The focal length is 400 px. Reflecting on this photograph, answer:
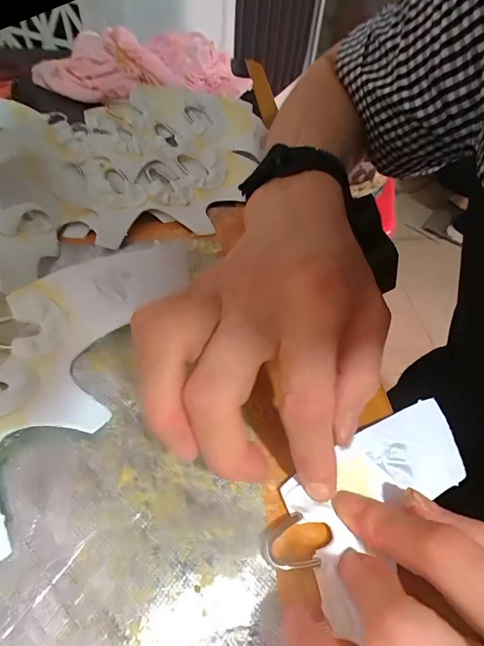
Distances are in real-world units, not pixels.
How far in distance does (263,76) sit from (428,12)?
0.301 meters

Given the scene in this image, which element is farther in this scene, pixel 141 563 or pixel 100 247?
pixel 100 247

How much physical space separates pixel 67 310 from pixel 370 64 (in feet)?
0.849

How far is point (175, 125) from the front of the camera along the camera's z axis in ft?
1.054

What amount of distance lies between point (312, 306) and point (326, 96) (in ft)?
0.992

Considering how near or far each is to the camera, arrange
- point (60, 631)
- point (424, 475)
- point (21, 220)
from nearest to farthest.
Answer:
point (60, 631), point (424, 475), point (21, 220)

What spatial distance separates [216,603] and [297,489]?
0.168 feet

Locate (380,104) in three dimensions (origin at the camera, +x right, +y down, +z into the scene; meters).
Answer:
(0.095, -0.150, 0.276)

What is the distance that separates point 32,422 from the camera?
17.1 cm

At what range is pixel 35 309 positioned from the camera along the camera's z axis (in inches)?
8.17

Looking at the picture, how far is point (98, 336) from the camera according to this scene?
0.210 m

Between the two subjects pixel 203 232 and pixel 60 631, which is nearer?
pixel 60 631

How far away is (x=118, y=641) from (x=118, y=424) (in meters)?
0.079

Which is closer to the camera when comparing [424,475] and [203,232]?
[424,475]

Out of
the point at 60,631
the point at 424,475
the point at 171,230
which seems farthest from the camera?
the point at 171,230

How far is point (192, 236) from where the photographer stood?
0.275m

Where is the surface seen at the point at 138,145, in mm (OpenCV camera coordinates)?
(-78, -133, 303)

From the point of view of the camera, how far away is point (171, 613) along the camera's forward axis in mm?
139

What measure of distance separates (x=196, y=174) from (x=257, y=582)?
0.266 metres

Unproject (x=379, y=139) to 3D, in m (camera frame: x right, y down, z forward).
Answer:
(0.101, -0.135, 0.296)

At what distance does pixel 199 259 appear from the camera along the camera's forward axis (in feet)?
0.833

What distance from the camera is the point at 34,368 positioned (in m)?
0.192

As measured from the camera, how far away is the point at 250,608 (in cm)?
14.2
